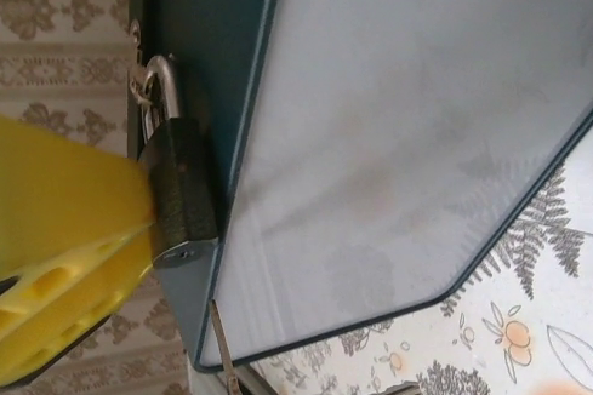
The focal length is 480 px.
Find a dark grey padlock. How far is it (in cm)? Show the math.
Position in the image: (174, 154)
Edge pixels: (159, 56), (187, 260)
Size in pixels = sqrt((187 - 159)^2 + (260 - 56)^2) = 206 px
True size: about 4.8 cm
Distance = focal length * true size / size in pixels = 480 * 4.8 / 206 = 11.2 cm
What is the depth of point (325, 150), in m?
0.106
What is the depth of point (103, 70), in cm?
61.0
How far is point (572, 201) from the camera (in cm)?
15.6
